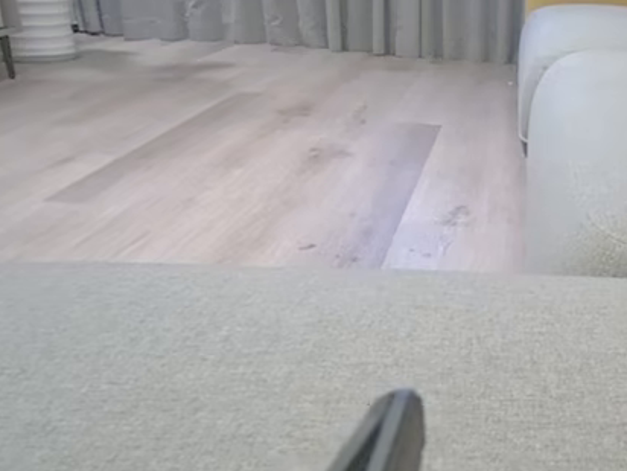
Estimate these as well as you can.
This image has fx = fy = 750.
Depth to pixel [282, 136], please. (Unit: metres) Just the number.

2.25

Depth to pixel [89, 183], please. (Unit: metres) Just the number.

1.87

Tell me which of pixel [426, 108] and pixel [317, 17] is more distant from the lens.

pixel [317, 17]

At what distance from the camera does pixel [9, 105] appear (metres)? Just the number.

2.59

What is the distance between the camera and pixel [174, 246] (metres)? Just the number.

1.51

Straight-line distance, pixel [317, 17] to pixel [9, 105] (metres)? Just the number.

1.60

Depth to pixel [474, 192], please. (Unit: metres) Just the number.

1.78

